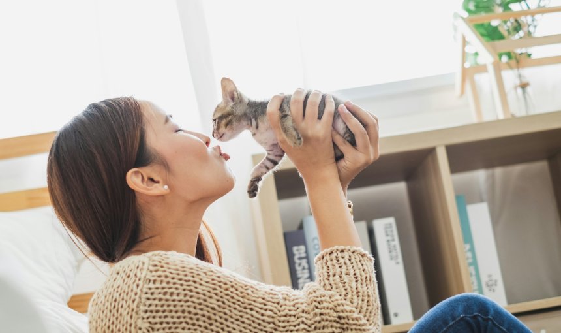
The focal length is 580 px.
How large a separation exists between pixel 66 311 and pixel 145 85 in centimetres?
74

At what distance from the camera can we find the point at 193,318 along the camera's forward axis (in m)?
0.69

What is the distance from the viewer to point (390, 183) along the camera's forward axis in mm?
1774

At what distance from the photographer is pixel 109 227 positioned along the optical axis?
2.83 ft

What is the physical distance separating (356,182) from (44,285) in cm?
90

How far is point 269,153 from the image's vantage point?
3.33 feet

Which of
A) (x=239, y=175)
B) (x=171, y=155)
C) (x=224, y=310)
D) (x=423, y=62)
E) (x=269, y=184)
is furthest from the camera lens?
(x=423, y=62)

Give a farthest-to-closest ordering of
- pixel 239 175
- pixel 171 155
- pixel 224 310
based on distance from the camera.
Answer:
pixel 239 175
pixel 171 155
pixel 224 310

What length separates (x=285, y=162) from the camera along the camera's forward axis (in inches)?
51.3

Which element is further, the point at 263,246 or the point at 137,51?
the point at 137,51

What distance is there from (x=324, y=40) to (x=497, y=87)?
52 centimetres

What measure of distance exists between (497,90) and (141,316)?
1.22 m

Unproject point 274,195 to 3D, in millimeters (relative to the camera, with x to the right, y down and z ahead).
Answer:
(-12, 64, 1286)

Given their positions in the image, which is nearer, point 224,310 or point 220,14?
point 224,310

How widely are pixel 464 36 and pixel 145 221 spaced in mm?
1138

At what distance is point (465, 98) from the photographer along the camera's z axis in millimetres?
1828

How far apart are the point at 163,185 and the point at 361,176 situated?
84cm

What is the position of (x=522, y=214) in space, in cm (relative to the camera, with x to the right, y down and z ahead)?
(73, 15, 178)

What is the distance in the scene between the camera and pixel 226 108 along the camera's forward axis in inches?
40.4

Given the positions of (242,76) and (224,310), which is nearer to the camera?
(224,310)

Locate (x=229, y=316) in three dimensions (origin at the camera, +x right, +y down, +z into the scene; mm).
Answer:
(-62, 180, 704)

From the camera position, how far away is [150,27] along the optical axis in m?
1.62

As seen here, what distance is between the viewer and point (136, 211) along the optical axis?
882 mm
